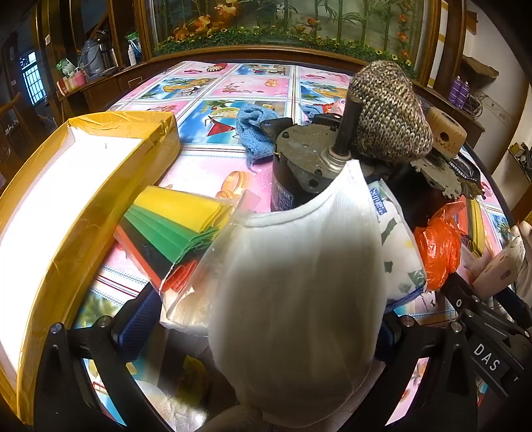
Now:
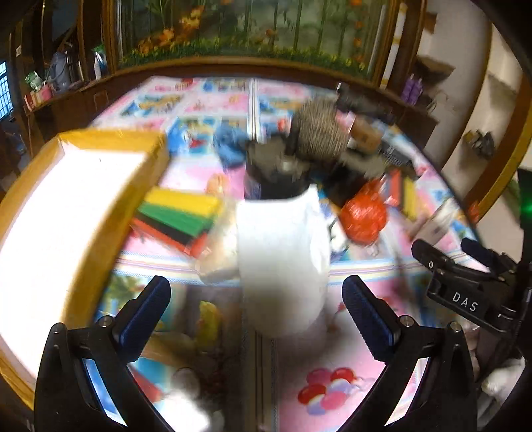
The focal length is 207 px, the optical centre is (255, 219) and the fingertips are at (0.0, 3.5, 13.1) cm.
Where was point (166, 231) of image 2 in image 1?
[143, 251]
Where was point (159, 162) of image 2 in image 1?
[164, 151]
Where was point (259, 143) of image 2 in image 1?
[297, 127]
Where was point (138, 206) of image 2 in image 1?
[127, 207]
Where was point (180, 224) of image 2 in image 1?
[161, 241]
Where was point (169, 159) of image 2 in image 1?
[180, 148]
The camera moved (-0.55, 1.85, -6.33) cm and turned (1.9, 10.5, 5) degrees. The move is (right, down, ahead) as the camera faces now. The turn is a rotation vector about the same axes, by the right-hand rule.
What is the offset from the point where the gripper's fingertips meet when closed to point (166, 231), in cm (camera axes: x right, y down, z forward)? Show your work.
Same point in image 1: (143, 251)
Lens distortion: significant, but it mostly cancels in the depth
Without the rotation = (143, 251) rotated by (-1.9, -10.5, -5) degrees = (91, 275)
Parallax in x = 91 - 166 = -75 px
Pixels from centre = 91 - 255 = -164 px
Depth = (focal length * move right - pixels from centre * move ahead) / parallax = (207 * (-0.55) - (-164) * (-6.33)) / (-75) = (-113.85 - 1038.12) / (-75) = -1151.97 / (-75) = 15.4 cm
Right of the camera ≈ -7.1 cm
Down from the camera ≈ 1.0 cm
From the fingertips = (right, down, depth) - fingertips = (-7.1, 1.0, 15.4) - (0.0, 3.5, 13.1) = (-7.1, -2.5, 2.3) cm
Between the fingers? no
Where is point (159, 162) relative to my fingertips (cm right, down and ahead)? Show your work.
Same point in image 1: (164, 151)
Lens distortion: significant, but it mostly cancels in the depth
Without the rotation = (164, 151) rotated by (-1.9, -10.5, -5) degrees = (109, 162)
Parallax in x = 109 - 159 = -50 px
Pixels from centre = 109 - 255 = -146 px
Depth = (focal length * move right - pixels from centre * move ahead) / parallax = (207 * (-0.55) - (-146) * (-6.33)) / (-50) = (-113.85 - 924.18) / (-50) = -1038.03 / (-50) = 20.8 cm
Right of the camera ≈ -10.8 cm
Down from the camera ≈ -6.3 cm
From the fingertips = (right, down, depth) - fingertips = (-10.8, -6.3, 20.8) - (0.0, 3.5, 13.1) = (-10.8, -9.8, 7.7) cm
Between the fingers? no
